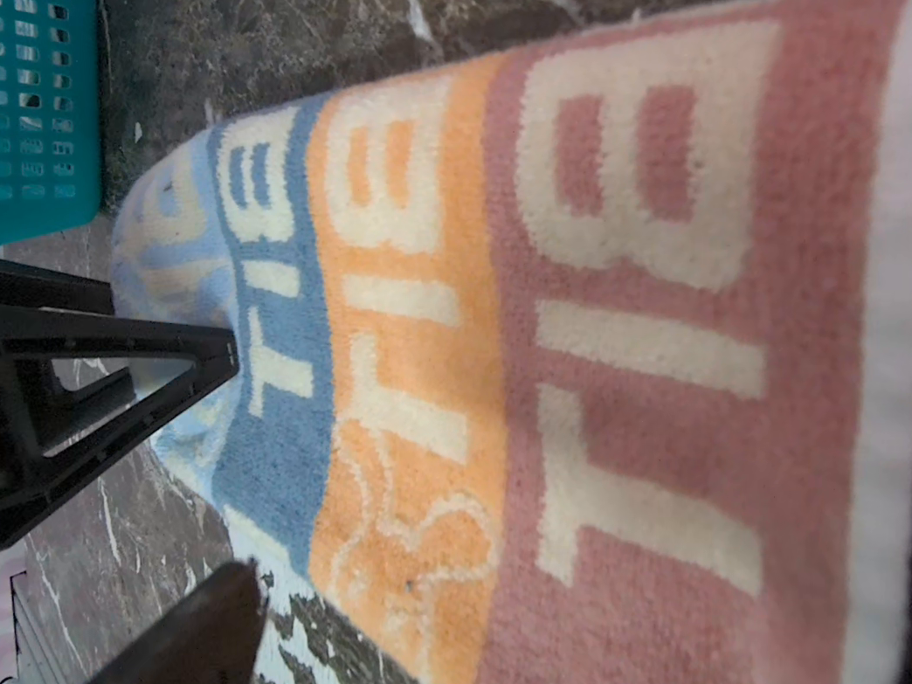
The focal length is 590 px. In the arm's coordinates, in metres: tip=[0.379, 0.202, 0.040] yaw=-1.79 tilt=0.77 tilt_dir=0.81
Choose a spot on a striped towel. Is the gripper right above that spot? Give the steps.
Striped towel: at (612, 323)
Going straight down, the gripper lands at: (589, 550)
Error right in the picture ~ 0.005 m
Error up in the picture ~ 0.040 m
Picture right, in the arm's axes = (cos(yaw), sin(yaw)) = (cos(-1.79), sin(-1.79)) = (-0.217, -0.976)
Picture up, in the arm's axes = (-sin(yaw), cos(yaw)) = (0.976, -0.217)
Move = error right * picture right + error up * picture up = 0.005 * (-0.217, -0.976) + 0.040 * (0.976, -0.217) = (0.038, -0.014) m
Goal = tip + move = (0.379, 0.202) + (0.038, -0.014) = (0.417, 0.188) m
Length of the move = sqrt(0.038**2 + (-0.014)**2) = 0.040 m
Lined up (within 0.02 m)? 0.040 >= 0.02, so no
